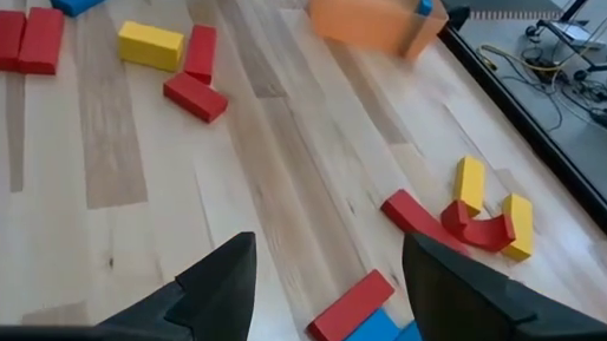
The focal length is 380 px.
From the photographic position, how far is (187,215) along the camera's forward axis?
1.040 feet

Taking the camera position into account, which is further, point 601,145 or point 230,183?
point 601,145

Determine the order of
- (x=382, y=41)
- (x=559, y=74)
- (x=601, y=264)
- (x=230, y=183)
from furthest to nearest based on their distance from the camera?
1. (x=559, y=74)
2. (x=382, y=41)
3. (x=601, y=264)
4. (x=230, y=183)

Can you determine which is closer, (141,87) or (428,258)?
(428,258)

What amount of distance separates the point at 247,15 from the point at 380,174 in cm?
29.3

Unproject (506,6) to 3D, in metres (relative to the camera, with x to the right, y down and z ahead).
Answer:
(1.621, -1.315, 3.133)

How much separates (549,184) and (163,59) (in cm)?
48.3

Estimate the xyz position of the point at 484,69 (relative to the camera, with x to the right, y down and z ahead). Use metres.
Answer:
(0.274, -0.154, 0.591)

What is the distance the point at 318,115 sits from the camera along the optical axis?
442 millimetres

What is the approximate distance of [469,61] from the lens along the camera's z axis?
0.606 m

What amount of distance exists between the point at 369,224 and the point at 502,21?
10.704ft

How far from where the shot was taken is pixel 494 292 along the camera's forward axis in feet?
0.228

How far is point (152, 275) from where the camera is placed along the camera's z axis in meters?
0.278

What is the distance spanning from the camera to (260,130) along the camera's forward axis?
402 mm

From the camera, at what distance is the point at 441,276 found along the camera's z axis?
83mm

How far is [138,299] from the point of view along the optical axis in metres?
0.265

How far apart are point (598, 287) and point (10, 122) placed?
589 millimetres

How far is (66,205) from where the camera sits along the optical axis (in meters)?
0.292

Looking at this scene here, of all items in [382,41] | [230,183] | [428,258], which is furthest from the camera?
[382,41]

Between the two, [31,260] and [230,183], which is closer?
[31,260]

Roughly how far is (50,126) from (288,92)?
245 millimetres

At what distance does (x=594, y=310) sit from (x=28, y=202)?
20.44 inches

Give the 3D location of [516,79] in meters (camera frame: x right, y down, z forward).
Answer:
(1.363, -0.581, 2.494)
